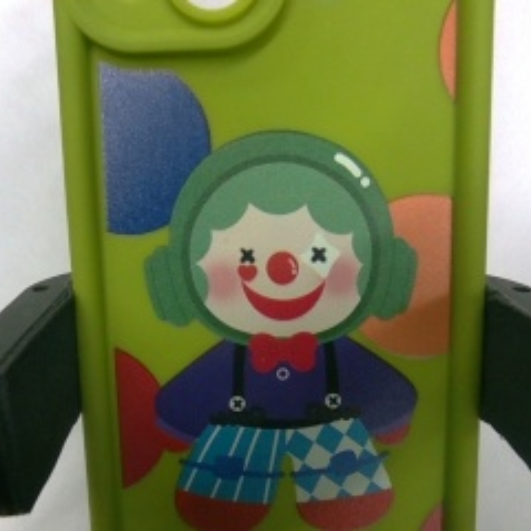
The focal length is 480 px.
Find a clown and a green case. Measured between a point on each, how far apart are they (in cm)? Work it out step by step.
Clown: pixel (284, 262), depth ~ 7.9 cm
Green case: pixel (275, 125), depth ~ 7.7 cm
Difference in the image plane ~ 2.2 cm
Depth difference = 7.9 - 7.7 = 0.2 cm
Distance = sqrt(difference in the image plane**2 + depth difference**2) = sqrt(2.2**2 + 0.2**2) = 2.2 cm
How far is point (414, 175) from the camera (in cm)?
7.8
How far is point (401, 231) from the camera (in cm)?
7.9
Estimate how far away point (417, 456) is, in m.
0.085
